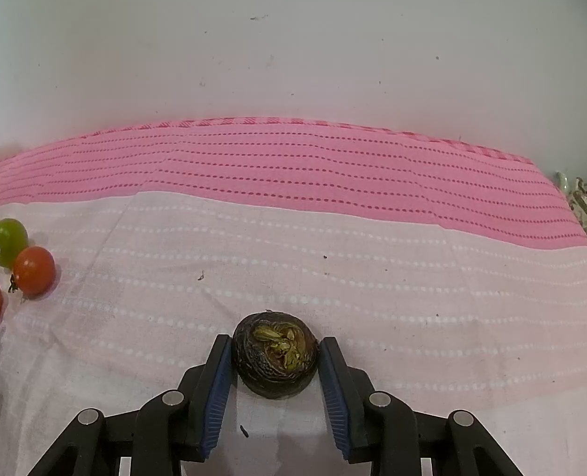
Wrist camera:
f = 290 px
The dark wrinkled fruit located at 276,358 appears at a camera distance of 0.10 metres.
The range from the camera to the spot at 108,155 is 0.26 metres.
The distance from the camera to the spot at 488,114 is 0.28 metres.
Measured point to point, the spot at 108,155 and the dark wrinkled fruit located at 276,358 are 0.29 metres apart.
